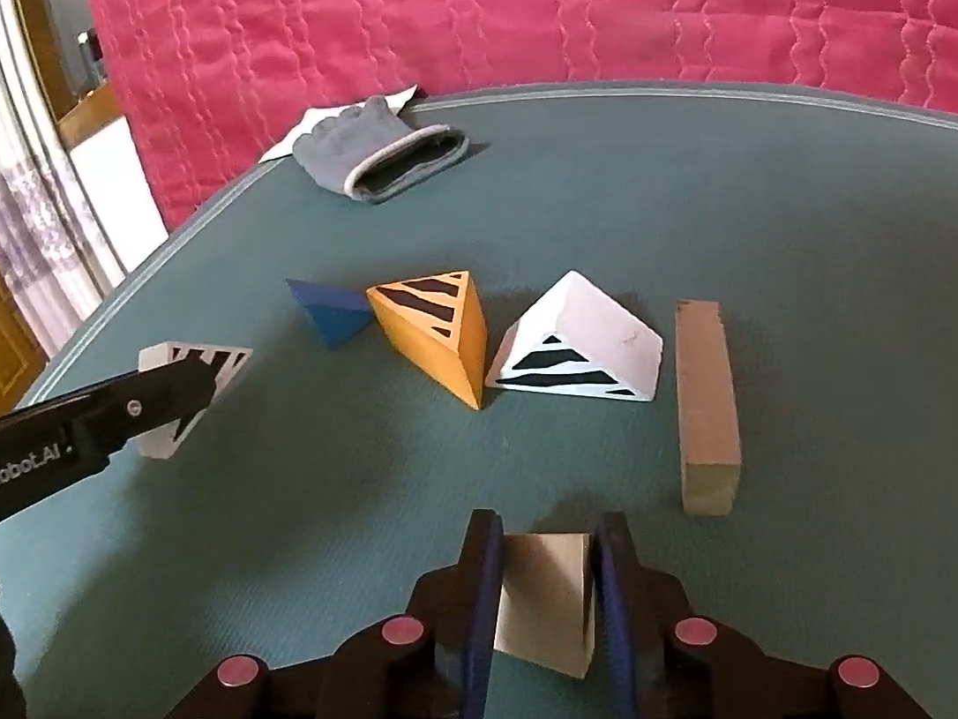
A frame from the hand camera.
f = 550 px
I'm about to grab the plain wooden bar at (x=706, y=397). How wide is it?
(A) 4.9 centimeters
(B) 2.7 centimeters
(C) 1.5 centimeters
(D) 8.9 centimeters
(C) 1.5 centimeters
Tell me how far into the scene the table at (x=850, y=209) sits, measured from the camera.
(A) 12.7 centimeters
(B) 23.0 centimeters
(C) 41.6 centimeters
(B) 23.0 centimeters
